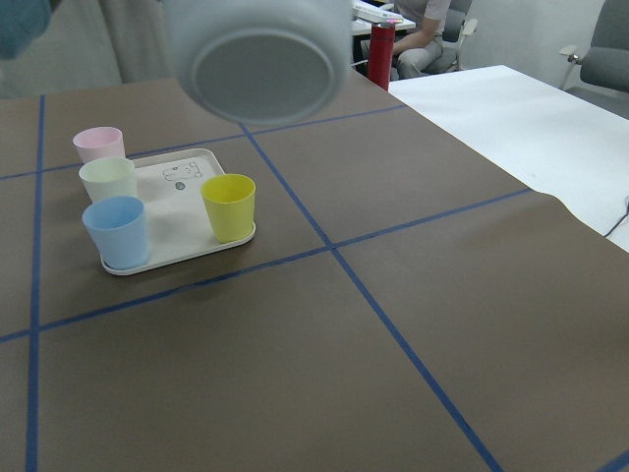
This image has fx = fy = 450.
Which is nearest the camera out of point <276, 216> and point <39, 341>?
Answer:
point <39, 341>
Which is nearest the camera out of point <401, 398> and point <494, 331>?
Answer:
point <401, 398>
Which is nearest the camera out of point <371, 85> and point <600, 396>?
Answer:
point <600, 396>
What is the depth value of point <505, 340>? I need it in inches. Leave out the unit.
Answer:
21
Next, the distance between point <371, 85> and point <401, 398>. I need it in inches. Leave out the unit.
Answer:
36
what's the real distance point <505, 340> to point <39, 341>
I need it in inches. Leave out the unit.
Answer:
22
